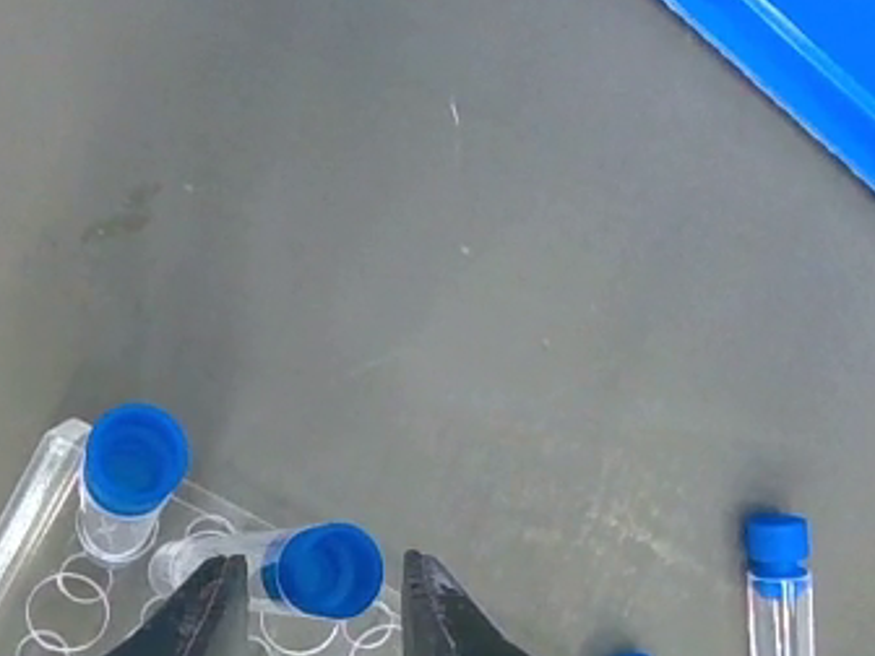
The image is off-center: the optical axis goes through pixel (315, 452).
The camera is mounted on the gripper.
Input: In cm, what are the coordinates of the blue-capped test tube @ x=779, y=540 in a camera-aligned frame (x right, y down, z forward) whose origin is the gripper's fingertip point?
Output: 9.9, 0.0, 6.9
